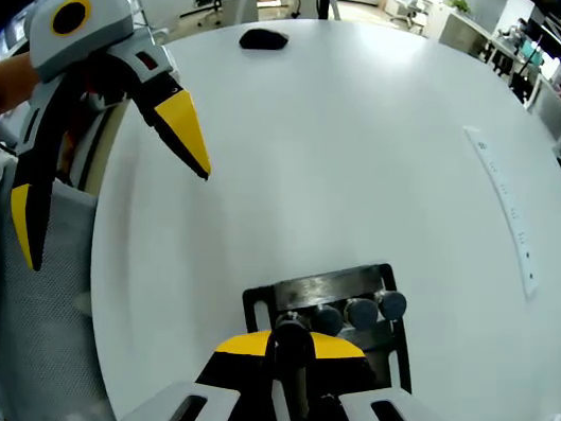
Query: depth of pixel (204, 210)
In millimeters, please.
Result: It's 220 millimeters away.
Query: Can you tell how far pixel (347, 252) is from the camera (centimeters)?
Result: About 19.9 centimeters from the camera.
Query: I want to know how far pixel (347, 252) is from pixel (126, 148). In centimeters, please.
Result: 32.3 centimeters
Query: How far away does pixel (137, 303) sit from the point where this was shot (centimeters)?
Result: It's about 18.1 centimeters away.
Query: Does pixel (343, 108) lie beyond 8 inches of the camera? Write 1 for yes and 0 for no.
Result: 1
